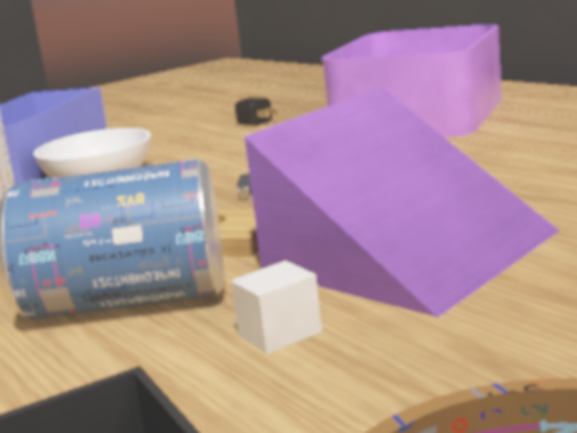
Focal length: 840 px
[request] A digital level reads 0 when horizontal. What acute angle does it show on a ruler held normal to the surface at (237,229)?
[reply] 88°.
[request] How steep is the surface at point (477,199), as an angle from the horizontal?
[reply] 35°.
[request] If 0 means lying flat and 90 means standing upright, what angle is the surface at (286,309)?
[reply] 90°.
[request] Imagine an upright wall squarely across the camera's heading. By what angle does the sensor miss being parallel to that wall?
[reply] 19°.
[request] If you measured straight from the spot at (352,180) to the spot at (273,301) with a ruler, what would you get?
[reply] 105 millimeters.
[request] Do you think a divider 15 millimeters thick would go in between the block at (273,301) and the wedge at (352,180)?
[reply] Yep.
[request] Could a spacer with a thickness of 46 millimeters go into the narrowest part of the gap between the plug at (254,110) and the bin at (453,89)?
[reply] Yep.
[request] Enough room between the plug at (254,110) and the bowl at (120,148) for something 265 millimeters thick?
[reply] Nope.
